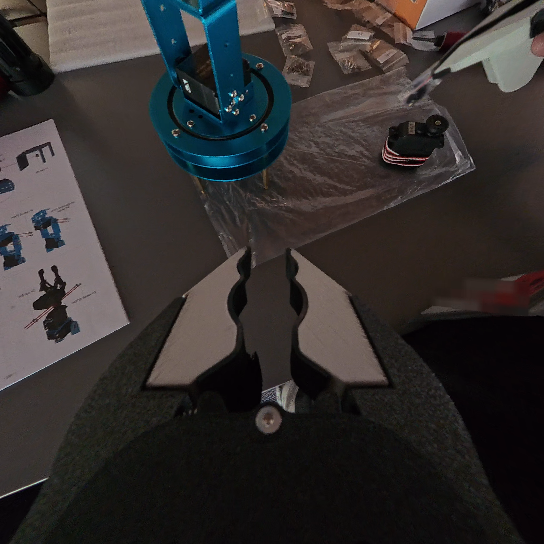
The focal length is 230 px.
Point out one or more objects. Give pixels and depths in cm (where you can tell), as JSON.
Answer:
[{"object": "clear plastic bag", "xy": [323, 183]}, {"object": "printed instruction sheet", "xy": [44, 249], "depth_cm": 23.6}, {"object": "black servo", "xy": [411, 145], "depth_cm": 23.8}, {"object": "orange-and-white box", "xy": [411, 11], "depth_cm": 31.7}, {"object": "white foam sheet", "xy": [118, 33], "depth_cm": 32.4}]

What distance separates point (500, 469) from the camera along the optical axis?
0.13m

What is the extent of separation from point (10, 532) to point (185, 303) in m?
0.43

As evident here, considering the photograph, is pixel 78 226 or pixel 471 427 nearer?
pixel 471 427

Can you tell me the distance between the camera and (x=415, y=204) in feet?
0.82

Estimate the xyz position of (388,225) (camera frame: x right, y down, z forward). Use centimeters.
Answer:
(12.4, -5.0, 24.4)

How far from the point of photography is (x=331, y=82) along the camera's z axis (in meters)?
0.30

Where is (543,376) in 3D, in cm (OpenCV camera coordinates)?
(18.4, 7.1, 15.5)

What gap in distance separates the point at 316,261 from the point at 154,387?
0.629ft

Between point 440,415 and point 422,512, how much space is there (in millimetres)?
24

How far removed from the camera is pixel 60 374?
0.20 meters

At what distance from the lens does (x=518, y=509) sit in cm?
12.0

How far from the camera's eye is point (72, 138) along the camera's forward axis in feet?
0.91

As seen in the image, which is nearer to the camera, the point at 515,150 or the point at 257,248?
the point at 257,248

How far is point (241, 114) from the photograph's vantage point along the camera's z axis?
0.19 m

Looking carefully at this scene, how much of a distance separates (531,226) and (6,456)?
1.753 feet

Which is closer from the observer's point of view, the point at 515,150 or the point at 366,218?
the point at 366,218

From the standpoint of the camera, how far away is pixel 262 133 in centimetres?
18.5
